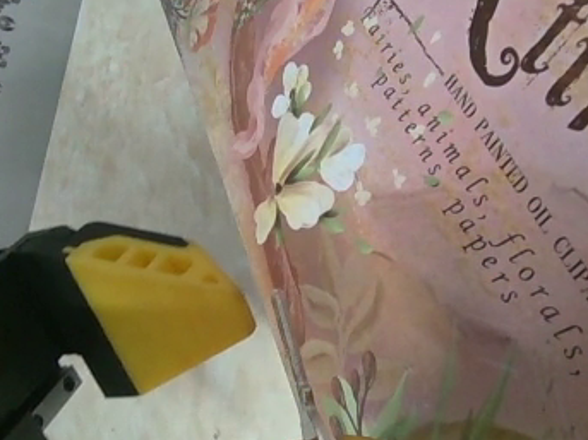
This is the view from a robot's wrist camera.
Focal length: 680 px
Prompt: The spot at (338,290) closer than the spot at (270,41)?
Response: yes

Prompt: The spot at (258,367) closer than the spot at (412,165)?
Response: no

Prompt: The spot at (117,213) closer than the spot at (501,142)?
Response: no

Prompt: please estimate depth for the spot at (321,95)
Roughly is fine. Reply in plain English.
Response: It's roughly 0.13 metres from the lens.

